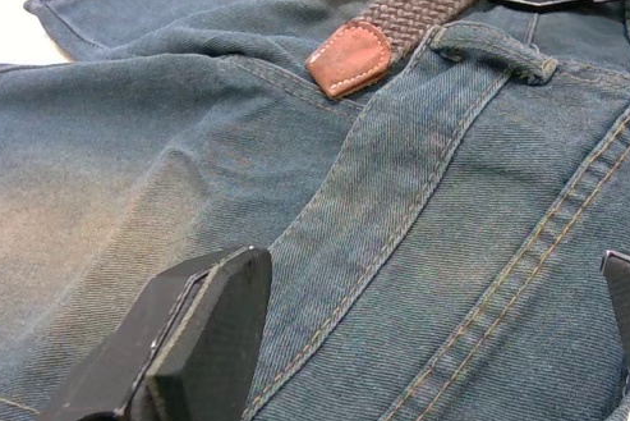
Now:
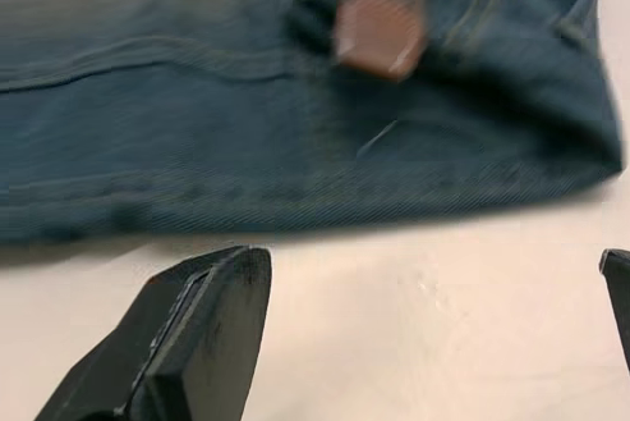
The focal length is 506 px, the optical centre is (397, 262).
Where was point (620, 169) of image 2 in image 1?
out of view
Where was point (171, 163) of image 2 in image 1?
hidden
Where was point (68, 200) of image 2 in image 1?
hidden
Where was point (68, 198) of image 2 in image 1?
hidden
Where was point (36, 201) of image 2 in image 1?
hidden
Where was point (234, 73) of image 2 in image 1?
hidden
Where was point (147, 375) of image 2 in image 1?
on the gripper
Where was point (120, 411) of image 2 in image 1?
on the gripper
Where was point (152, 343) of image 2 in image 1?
on the gripper
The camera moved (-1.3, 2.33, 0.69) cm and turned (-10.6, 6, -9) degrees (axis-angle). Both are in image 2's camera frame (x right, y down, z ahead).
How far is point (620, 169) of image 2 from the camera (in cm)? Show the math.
In image 1: out of view, so can't triangulate
Estimated depth ≈ 18.8 cm
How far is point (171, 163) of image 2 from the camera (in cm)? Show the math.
In image 1: hidden, so can't triangulate
Estimated depth ≈ 18.3 cm
